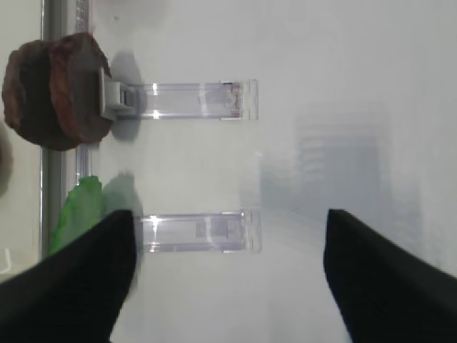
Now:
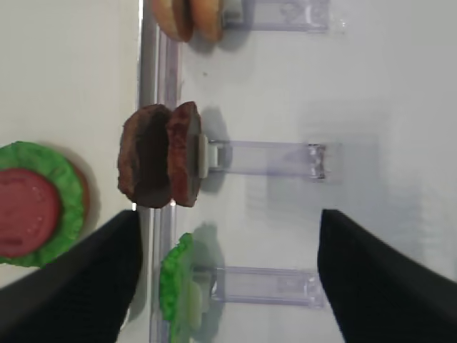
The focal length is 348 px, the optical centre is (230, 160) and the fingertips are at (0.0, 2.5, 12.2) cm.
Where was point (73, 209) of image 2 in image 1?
out of view
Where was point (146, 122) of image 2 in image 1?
[35, 53]
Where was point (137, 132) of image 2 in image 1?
[21, 61]
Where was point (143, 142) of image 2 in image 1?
[31, 74]
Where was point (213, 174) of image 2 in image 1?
[128, 121]
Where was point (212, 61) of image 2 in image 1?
[123, 5]
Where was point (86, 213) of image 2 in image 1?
out of view
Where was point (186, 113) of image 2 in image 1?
[73, 39]
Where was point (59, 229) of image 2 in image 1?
out of view
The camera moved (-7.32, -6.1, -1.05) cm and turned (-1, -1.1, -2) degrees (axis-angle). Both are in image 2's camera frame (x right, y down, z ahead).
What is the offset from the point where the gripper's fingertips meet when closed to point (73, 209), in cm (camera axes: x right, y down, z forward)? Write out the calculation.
Match in image 1: out of view, so can't triangulate
Depth by eye ≈ 33.1 cm
Right of the camera = (x − centre x) × depth ÷ focal length = (73 − 230) × 33.1 ÷ 348 = -14.9 cm
Down from the camera = (y − centre y) × depth ÷ focal length = (209 − 160) × 33.1 ÷ 348 = 4.7 cm
Offset = (right, down, depth) − fingertips = (-14.9, 4.7, 33.1) − (0.0, 2.5, 12.2) = (-14.9, 2.2, 20.9) cm
If I closed now, would that point be between the fingertips? no
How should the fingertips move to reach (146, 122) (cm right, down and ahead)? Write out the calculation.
Match in image 1: (35, 53)
Lens distortion: small
Without the rotation = (35, 53) rotated by (1, 1.1, 2) degrees = (47, 41)
Disparity in x = 47 − 146 = -99 px
Pixels from centre = 47 − 230 = -183 px
Depth = (focal length × move right − pixels from centre × move ahead) ÷ disparity = (348 × (-7.32) − (-183) × (-1.05)) ÷ (-99) = (-2547.36 − 192.15) ÷ (-99) = -2739.51 ÷ (-99) = 27.7 cm
Right of the camera = (x − centre x) × depth ÷ focal length = (146 − 230) × 27.7 ÷ 348 = -6.7 cm
Down from the camera = (y − centre y) × depth ÷ focal length = (122 − 160) × 27.7 ÷ 348 = -3.0 cm
Offset = (right, down, depth) − fingertips = (-6.7, -3.0, 27.7) − (0.0, 2.5, 12.2) = (-6.7, -5.5, 15.5) cm
If I closed now, would that point be between the fingertips? no
